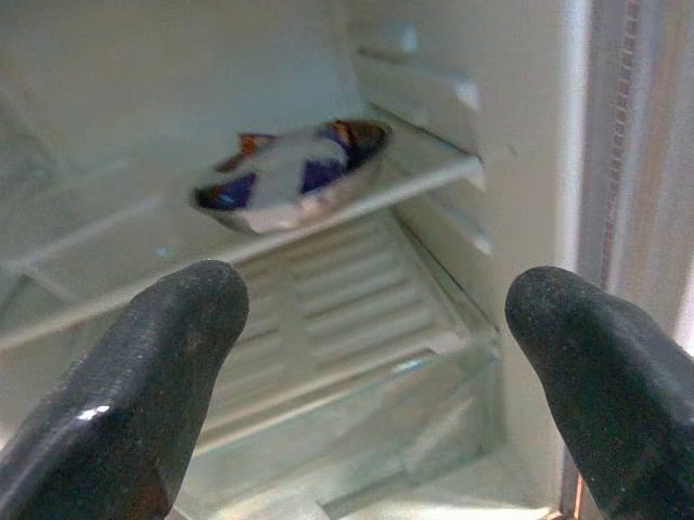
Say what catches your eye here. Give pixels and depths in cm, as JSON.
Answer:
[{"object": "bowl", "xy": [292, 179], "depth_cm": 33.4}]

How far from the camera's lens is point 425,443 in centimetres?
52.5

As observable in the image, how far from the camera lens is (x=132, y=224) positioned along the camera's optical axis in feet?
1.154

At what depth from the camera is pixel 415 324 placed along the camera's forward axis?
1.464 ft

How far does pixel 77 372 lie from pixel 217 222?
29.7 cm

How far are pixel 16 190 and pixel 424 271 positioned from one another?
1.450ft

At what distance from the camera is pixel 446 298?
46.9 centimetres

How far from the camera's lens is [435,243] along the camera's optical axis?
17.82 inches

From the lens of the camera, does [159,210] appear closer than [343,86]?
Yes

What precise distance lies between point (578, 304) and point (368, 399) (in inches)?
15.28

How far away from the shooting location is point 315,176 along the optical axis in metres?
0.331

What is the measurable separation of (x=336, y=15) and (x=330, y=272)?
28.6 cm

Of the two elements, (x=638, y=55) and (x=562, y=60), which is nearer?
(x=638, y=55)

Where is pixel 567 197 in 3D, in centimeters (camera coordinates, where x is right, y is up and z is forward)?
(12.3, 3.4, 25.2)

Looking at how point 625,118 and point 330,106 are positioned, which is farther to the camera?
point 330,106

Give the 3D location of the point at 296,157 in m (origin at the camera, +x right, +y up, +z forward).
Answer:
(-0.044, 0.083, 0.365)

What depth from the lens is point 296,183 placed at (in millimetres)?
326

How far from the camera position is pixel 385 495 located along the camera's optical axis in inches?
21.80
